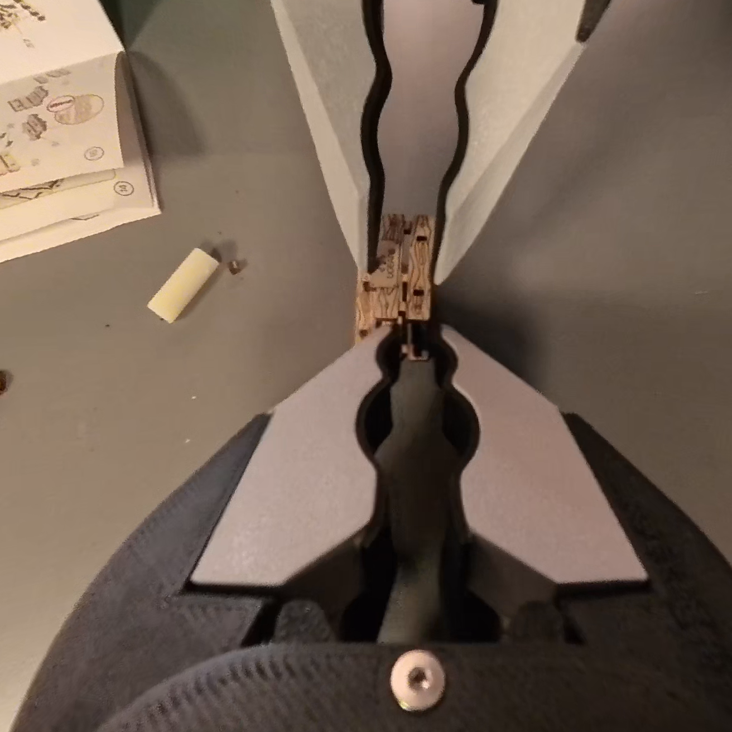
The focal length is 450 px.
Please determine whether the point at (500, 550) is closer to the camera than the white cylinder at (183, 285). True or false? True.
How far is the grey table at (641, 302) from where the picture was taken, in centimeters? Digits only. 14.9
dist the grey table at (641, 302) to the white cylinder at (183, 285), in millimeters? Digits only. 162
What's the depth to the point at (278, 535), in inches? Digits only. 2.8
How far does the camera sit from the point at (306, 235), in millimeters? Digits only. 177
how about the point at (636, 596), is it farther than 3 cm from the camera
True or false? True.
